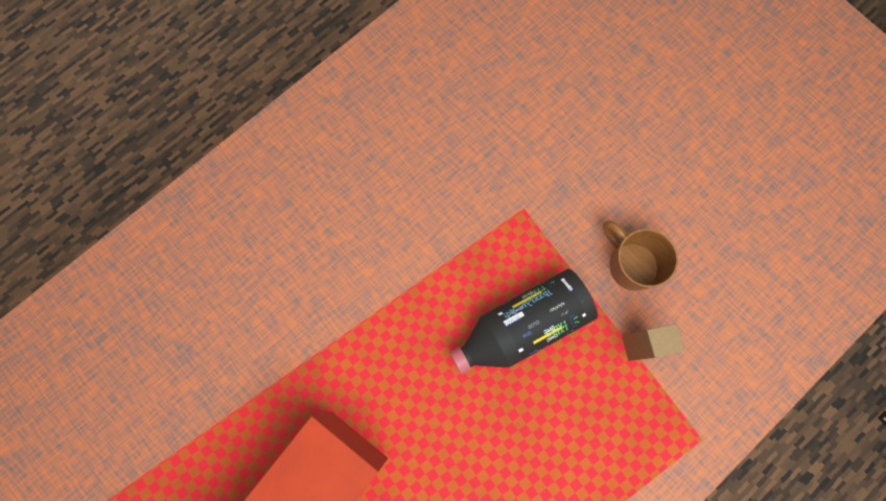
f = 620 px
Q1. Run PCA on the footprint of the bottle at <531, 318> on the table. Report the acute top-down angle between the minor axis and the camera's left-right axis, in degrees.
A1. Approx. 61°

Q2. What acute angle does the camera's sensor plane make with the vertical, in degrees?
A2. Approx. 78°

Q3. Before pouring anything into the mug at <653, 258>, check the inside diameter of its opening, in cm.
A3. Approx. 6.6 centimetres

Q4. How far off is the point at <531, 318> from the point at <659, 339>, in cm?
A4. Approx. 13.9 centimetres

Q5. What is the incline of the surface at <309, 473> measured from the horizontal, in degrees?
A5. Approx. 0°

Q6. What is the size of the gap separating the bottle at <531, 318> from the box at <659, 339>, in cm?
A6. Approx. 4.2 centimetres

